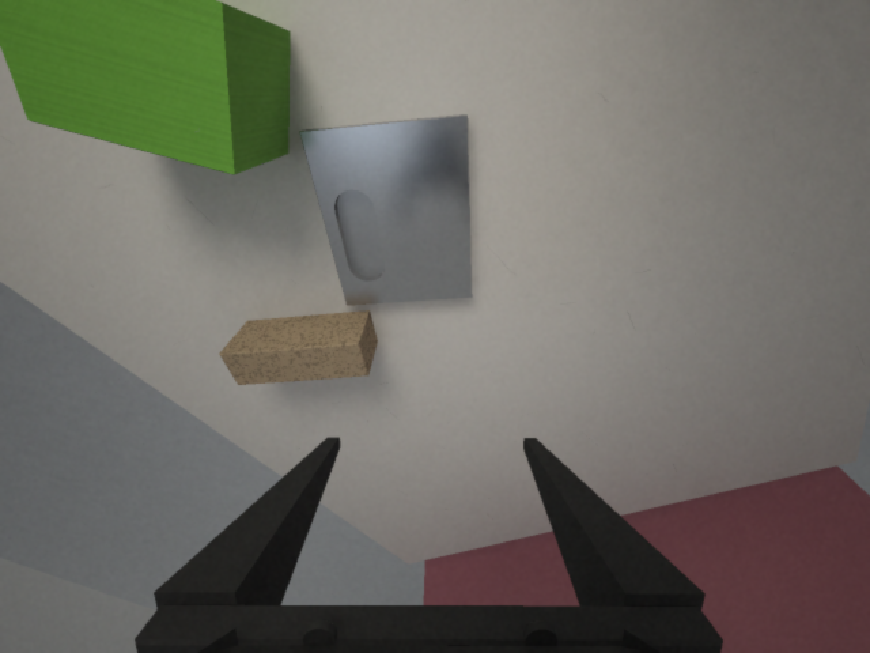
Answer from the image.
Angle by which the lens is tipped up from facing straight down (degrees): 35°
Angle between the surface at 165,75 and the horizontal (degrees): 0°
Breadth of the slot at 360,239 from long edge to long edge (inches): 1.0 inches
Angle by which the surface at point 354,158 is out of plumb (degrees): 90°
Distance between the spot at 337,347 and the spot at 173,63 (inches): 5.9 inches
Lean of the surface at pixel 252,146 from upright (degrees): 0°
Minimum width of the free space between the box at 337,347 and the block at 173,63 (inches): 4.2 inches
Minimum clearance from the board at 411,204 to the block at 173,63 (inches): 0.3 inches
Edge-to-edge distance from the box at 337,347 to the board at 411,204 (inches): 0.4 inches
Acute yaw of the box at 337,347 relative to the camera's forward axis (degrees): 82°
